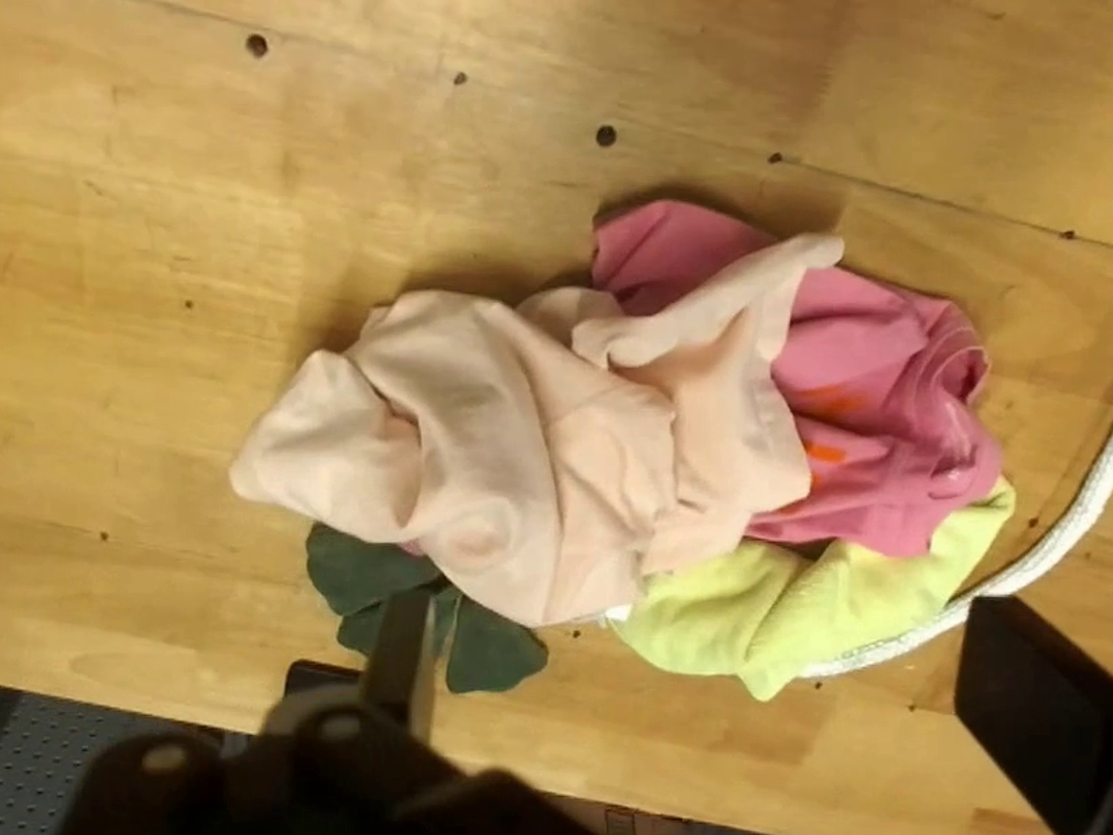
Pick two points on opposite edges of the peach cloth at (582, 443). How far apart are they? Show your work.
Real size ≈ 25.5 cm
Edge pixels: (240, 493), (789, 413)
Size in pixels = sqrt((789 - 240)^2 + (493 - 413)^2) = 555 px
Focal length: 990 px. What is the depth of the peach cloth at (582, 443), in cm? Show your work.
Depth = focal length * real size / size in pixels = 990 * 25.5 / 555 = 45.5 cm
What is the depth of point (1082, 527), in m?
0.534
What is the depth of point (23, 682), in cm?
67.7
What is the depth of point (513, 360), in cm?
43.5
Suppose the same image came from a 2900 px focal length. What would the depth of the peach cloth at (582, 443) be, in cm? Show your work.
Depth = focal length * real size / size in pixels = 2900 * 25.5 / 555 = 133.2 cm
